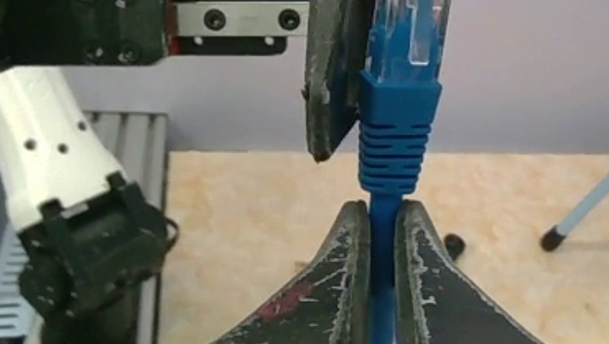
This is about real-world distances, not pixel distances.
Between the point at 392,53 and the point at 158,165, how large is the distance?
66.8 centimetres

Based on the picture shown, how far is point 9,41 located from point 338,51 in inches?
4.33

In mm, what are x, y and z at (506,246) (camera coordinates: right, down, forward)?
(208, 76, 719)

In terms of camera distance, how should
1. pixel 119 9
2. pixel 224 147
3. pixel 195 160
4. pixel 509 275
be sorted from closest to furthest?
pixel 119 9 < pixel 509 275 < pixel 195 160 < pixel 224 147

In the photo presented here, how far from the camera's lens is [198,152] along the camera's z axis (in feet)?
2.599

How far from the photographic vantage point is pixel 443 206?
76.0 centimetres

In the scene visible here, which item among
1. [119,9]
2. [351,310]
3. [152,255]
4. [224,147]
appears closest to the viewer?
[351,310]

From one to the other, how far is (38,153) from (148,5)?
32.6 cm

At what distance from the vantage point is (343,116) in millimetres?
118

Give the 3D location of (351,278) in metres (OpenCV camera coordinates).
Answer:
(0.007, 0.015, 0.103)

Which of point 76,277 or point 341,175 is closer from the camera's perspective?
point 76,277

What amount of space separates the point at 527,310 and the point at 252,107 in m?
0.385

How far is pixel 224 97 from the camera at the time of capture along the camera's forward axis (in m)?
0.830

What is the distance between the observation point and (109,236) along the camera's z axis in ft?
1.621

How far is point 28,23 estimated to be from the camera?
0.189 m

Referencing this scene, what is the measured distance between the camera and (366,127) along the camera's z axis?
12.5cm

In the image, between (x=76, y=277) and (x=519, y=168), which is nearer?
(x=76, y=277)

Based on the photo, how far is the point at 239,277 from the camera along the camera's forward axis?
2.156 feet

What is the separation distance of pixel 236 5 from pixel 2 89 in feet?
1.121

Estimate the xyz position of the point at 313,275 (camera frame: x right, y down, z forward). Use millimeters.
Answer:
(2, 15, 105)

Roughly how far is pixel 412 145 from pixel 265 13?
0.079m

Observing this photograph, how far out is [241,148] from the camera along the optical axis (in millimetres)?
875
